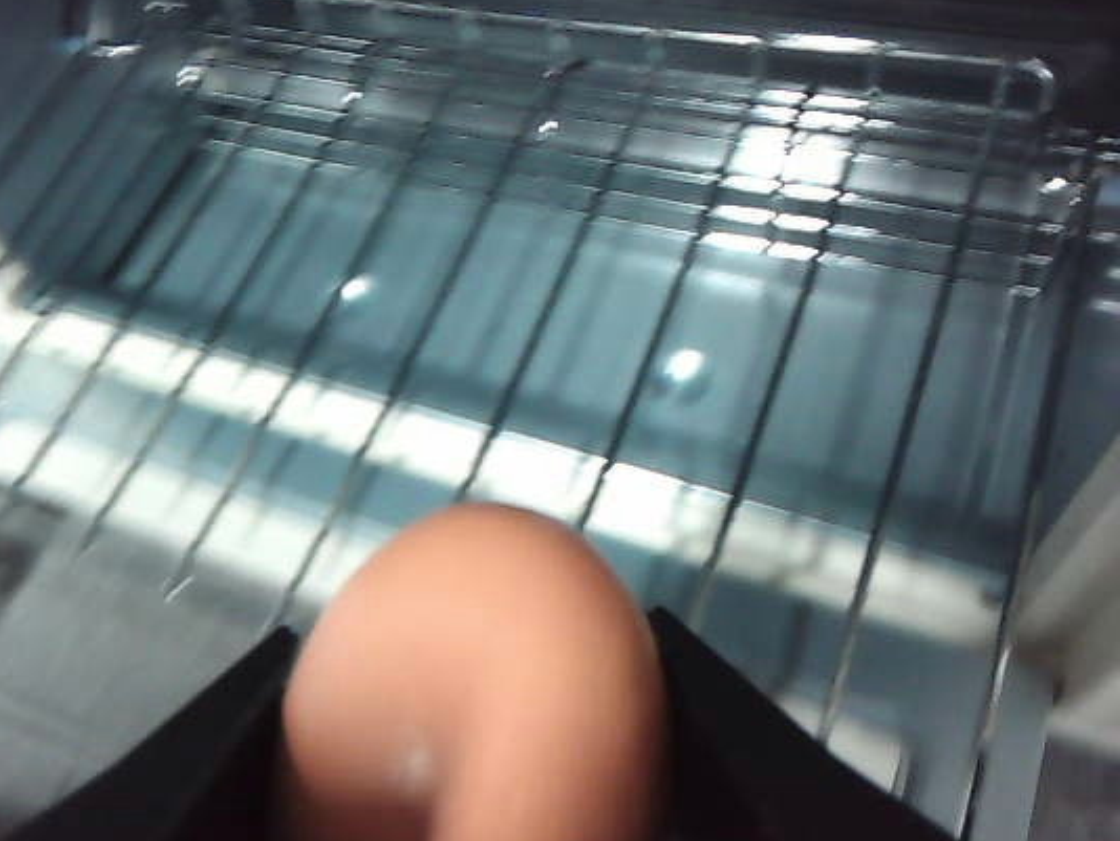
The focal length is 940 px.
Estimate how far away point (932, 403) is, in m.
0.233
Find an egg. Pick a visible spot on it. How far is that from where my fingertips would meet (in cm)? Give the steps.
Where the fingertips would meet: at (473, 647), depth ≈ 12.3 cm
Egg: at (475, 749), depth ≈ 8.6 cm
Forward = object depth - fingertip depth = 8.6 - 12.3 = -3.7 cm
Right of the fingertips ≈ 0.0 cm
Down from the fingertips ≈ 0.0 cm
Distance = sqrt(forward^2 + right^2 + down^2) = sqrt((-3.7)^2 + 0.0^2 + 0.0^2) = 3.7 cm
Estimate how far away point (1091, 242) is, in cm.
23.7
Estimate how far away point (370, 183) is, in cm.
30.5
